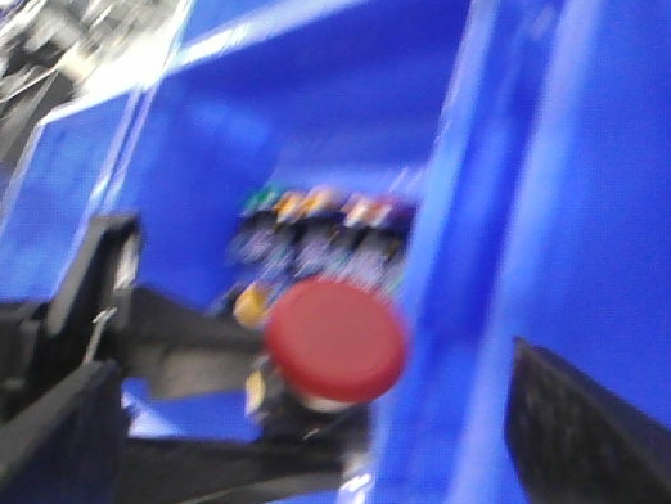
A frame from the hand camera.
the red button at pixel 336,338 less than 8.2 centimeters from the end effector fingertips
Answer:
Yes.
